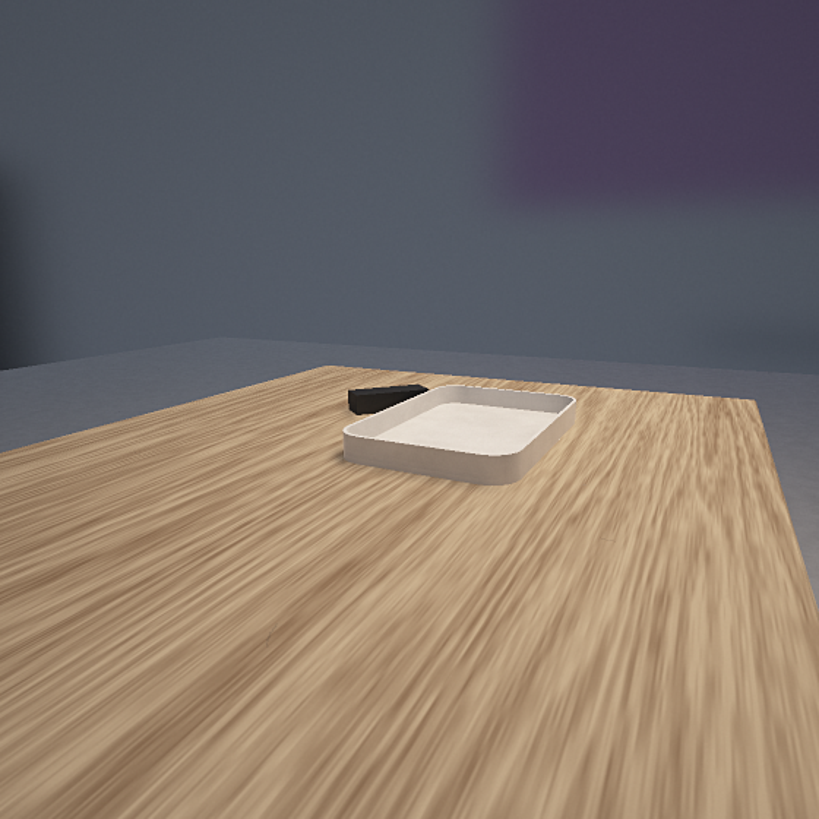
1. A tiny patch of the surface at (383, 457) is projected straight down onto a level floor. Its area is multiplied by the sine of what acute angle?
0 degrees
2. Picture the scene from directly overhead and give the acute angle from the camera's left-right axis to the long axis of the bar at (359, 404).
22 degrees
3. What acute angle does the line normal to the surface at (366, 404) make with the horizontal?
0 degrees
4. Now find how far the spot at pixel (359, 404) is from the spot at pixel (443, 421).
9 cm
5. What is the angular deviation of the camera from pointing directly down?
76 degrees
